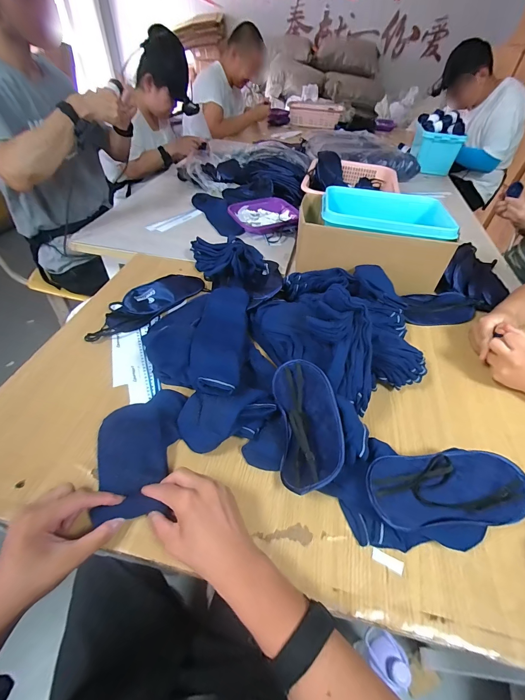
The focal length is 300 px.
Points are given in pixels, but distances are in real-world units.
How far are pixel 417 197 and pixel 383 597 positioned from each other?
2.552 ft

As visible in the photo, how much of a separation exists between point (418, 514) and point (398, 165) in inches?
53.78

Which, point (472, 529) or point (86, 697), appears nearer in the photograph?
point (472, 529)

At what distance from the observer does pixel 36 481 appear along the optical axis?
381mm

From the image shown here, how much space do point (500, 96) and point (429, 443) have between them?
2015 mm

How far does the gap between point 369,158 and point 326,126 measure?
92.4cm

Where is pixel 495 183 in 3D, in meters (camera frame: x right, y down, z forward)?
(1.344, -0.960, 1.753)

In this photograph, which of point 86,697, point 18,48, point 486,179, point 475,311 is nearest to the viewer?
point 86,697

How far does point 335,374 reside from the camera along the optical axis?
42.6 cm

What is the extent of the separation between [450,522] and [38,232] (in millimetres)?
1298

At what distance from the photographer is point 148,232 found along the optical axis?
89.2cm

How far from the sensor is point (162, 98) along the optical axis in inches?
49.13

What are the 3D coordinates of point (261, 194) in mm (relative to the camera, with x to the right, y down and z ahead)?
(-2, -516, 1011)

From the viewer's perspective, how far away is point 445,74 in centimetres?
164.5

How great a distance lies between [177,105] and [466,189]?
5.364ft

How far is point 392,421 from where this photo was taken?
0.482 metres

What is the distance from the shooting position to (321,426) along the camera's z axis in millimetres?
402

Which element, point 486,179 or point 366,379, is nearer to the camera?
point 366,379

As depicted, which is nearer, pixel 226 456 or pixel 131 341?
pixel 226 456

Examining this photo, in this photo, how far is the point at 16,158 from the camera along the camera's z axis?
0.668 m

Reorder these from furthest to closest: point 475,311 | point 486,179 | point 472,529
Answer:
point 486,179 > point 475,311 > point 472,529

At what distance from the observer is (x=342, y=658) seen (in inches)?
9.63

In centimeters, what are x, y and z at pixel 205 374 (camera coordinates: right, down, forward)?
(-8.7, 3.7, 46.6)
